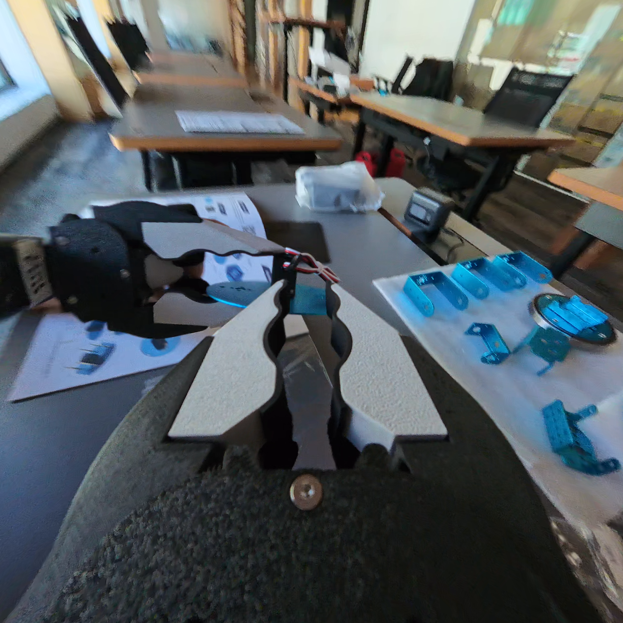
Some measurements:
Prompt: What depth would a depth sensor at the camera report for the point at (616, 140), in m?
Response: ~2.67 m.

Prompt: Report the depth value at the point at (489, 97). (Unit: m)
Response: ~3.69 m.

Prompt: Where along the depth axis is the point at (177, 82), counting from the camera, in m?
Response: ~1.58 m.

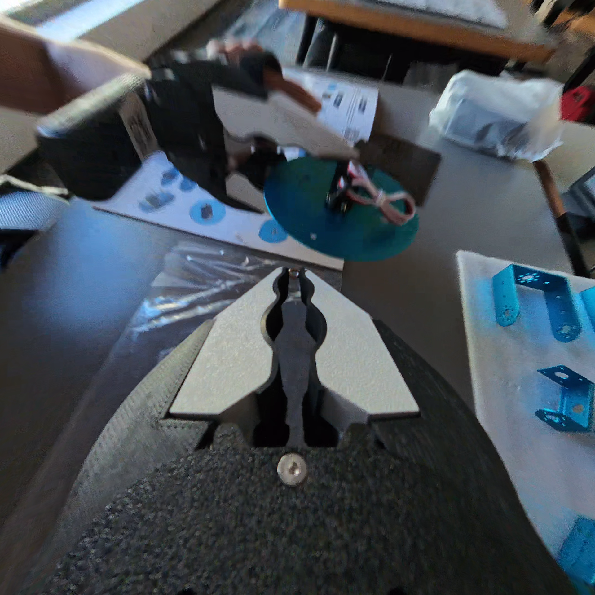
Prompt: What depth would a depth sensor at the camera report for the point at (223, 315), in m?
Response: ~0.10 m.

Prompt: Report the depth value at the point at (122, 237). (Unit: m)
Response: ~0.26 m.

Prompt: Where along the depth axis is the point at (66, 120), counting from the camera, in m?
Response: ~0.14 m.

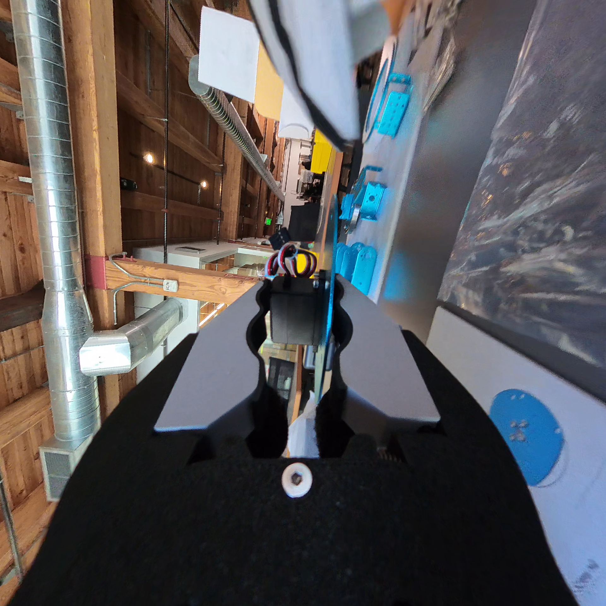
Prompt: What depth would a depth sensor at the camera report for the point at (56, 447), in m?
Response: ~2.48 m.

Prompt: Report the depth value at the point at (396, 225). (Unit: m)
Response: ~0.28 m.

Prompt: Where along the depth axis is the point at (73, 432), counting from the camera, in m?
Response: ~2.54 m.

